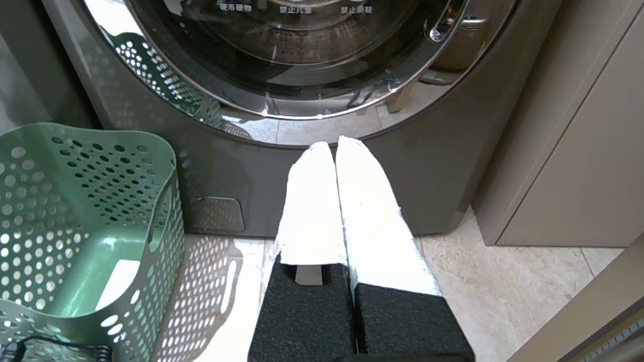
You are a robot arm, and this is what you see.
Point 252,266 and point 108,46: which of them is farther from the lens? point 252,266
What's the depth of point 266,75 in this frame? 22.5 inches
Distance of point 578,100 from the lens? 24.0 inches
What is the depth value of point 91,341? 21.9 inches
Where along the depth axis is point 592,26, counting from the camera? 21.6 inches
